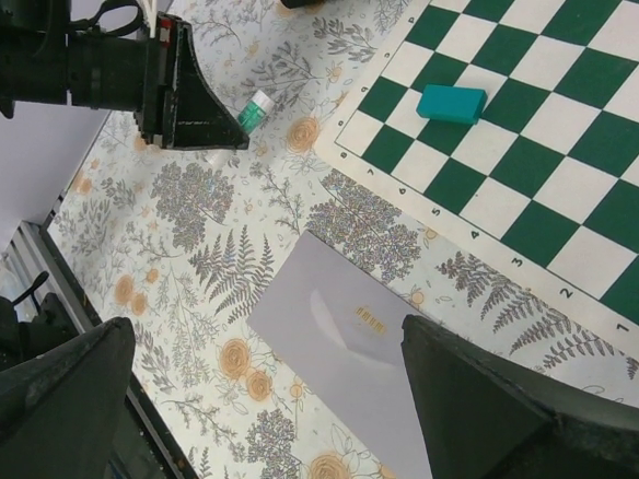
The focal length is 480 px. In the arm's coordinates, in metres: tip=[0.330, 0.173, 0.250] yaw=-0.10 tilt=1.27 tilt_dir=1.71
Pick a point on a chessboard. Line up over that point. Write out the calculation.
Chessboard: at (572, 188)
Where the gripper would land: (476, 377)
Error right in the picture ~ 0.080 m
Error up in the picture ~ 0.124 m
Picture right, in the arm's axes = (cos(yaw), sin(yaw)) = (cos(-0.10), sin(-0.10)) = (0.995, -0.100)
Picture up, in the arm's axes = (-sin(yaw), cos(yaw)) = (0.100, 0.995)
Move = error right * picture right + error up * picture up = 0.080 * (0.995, -0.100) + 0.124 * (0.100, 0.995) = (0.092, 0.115) m
Target = tip + move = (0.330, 0.173) + (0.092, 0.115) = (0.422, 0.288) m
Distance to move = sqrt(0.092**2 + 0.115**2) = 0.147 m
Lined up before moving (within 0.02 m)? 0.147 >= 0.02, so no
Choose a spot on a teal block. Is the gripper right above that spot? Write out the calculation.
Teal block: at (453, 104)
Where the gripper would land: (476, 377)
Error right in the picture ~ 0.015 m (measured parallel to the ground, though from here the point appears left of the landing spot)
Error up in the picture ~ 0.213 m
Picture right, in the arm's axes = (cos(yaw), sin(yaw)) = (cos(-0.10), sin(-0.10)) = (0.995, -0.100)
Picture up, in the arm's axes = (-sin(yaw), cos(yaw)) = (0.100, 0.995)
Move = error right * picture right + error up * picture up = 0.015 * (0.995, -0.100) + 0.213 * (0.100, 0.995) = (0.036, 0.210) m
Target = tip + move = (0.330, 0.173) + (0.036, 0.210) = (0.366, 0.383) m
Distance to move = sqrt(0.036**2 + 0.210**2) = 0.213 m
Lined up (within 0.02 m)? 0.213 >= 0.02, so no
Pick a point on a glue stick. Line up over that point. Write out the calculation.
Glue stick: at (256, 109)
Where the gripper would land: (476, 377)
Error right in the picture ~ -0.143 m
Error up in the picture ~ 0.245 m
Picture right, in the arm's axes = (cos(yaw), sin(yaw)) = (cos(-0.10), sin(-0.10)) = (0.995, -0.100)
Picture up, in the arm's axes = (-sin(yaw), cos(yaw)) = (0.100, 0.995)
Move = error right * picture right + error up * picture up = -0.143 * (0.995, -0.100) + 0.245 * (0.100, 0.995) = (-0.118, 0.258) m
Target = tip + move = (0.330, 0.173) + (-0.118, 0.258) = (0.212, 0.431) m
Distance to move = sqrt((-0.118)**2 + 0.258**2) = 0.284 m
Lined up before moving (within 0.02 m)? 0.284 >= 0.02, so no
